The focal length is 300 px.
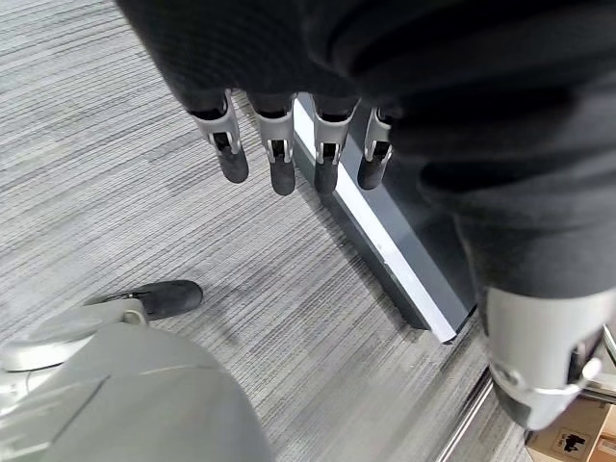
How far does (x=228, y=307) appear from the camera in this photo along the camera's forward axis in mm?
564

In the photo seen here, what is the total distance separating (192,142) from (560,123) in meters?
0.622

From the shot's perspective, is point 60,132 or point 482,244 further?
point 60,132

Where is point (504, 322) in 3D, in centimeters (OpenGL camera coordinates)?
(4.4, -1.7, -7.0)

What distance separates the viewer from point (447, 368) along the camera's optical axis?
724 millimetres

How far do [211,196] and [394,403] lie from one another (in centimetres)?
57.9

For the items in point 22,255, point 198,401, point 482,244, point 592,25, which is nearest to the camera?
point 592,25

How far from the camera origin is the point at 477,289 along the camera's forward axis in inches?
2.91

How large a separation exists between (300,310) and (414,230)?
0.274m

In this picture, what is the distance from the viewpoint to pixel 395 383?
66.6 centimetres

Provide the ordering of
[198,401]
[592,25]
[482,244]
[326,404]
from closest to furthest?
[592,25] < [482,244] < [198,401] < [326,404]

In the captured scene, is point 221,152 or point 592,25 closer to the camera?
point 592,25

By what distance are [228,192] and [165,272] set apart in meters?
0.189

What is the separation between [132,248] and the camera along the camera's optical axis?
519 mm

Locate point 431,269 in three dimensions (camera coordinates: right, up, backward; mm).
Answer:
(224, -39, -580)

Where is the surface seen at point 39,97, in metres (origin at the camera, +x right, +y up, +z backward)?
(-0.451, 0.248, -0.491)

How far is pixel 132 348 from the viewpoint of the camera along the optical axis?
7.44 inches

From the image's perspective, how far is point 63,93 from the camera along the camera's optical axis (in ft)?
1.653

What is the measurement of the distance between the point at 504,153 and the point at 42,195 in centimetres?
63.8

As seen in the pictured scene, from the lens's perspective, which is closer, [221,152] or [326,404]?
[221,152]

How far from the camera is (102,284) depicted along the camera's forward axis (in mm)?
498

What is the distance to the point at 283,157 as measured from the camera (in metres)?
0.162

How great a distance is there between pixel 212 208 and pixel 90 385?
458mm
